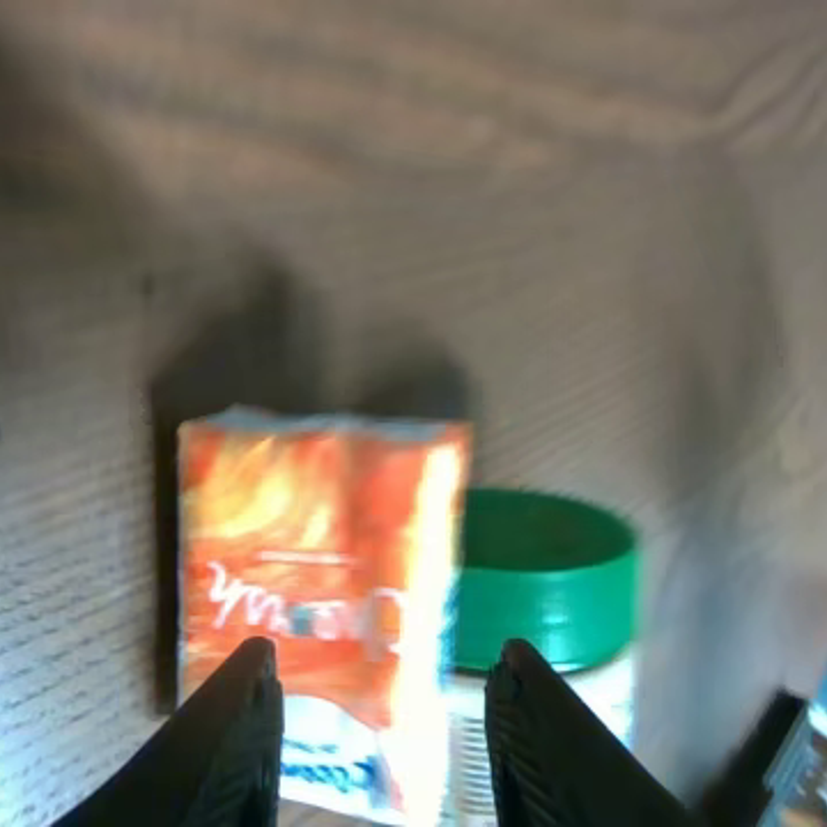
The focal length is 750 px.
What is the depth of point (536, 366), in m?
0.250
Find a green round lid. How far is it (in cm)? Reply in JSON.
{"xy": [547, 577], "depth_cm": 15.3}
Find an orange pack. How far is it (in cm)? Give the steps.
Pixel: (322, 495)
Edge pixels: (182, 607), (448, 624)
Span in pixels = √((448 - 182)² + (624 - 607)²) = 267 px
Physical span ≈ 5.0 cm
Depth = focal length × physical span / span in pixels = 750 × 5.0 / 267 = 14.0 cm
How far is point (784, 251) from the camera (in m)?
0.423
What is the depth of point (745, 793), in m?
0.475
